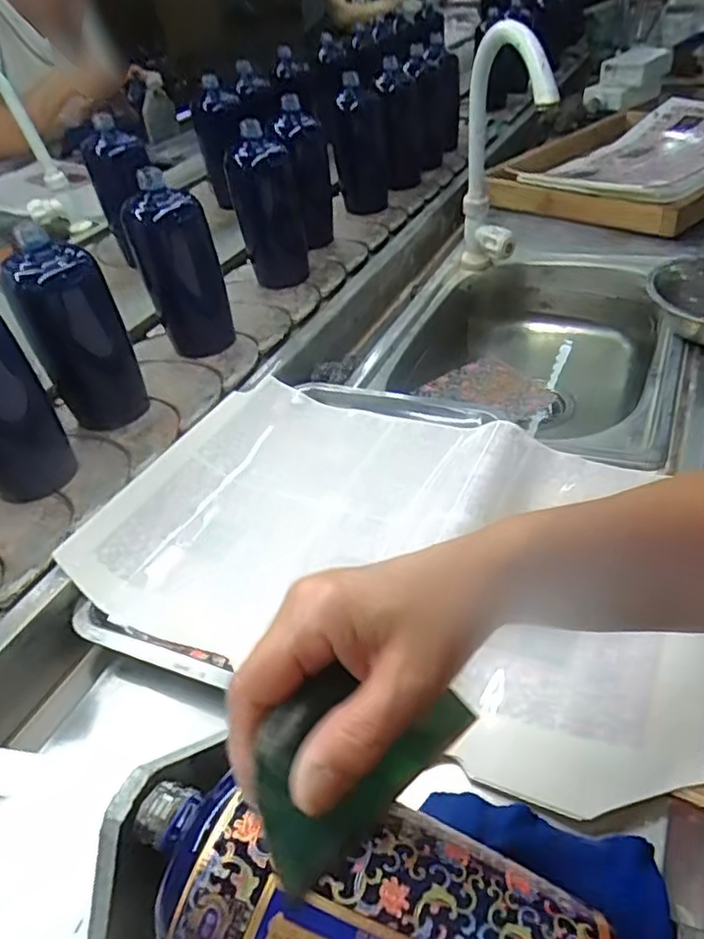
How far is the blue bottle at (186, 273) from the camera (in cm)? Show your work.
Edges: (146, 166), (210, 356)
Actual span ≈ 22.7 cm
Span in the image = √((210 − 146)² + (356 − 166)²) = 200 px
Focal length ≈ 630 px
Distance from the camera = focal length × actual span / span in the image = 630 × 22.7 / 200 = 71.5 cm
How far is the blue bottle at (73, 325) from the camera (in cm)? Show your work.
Edges: (26, 221), (122, 427)
Actual span ≈ 22.3 cm
Span in the image = √((122 − 26)² + (427 − 221)²) = 227 px
Distance from the camera = focal length × actual span / span in the image = 630 × 22.3 / 227 = 61.9 cm
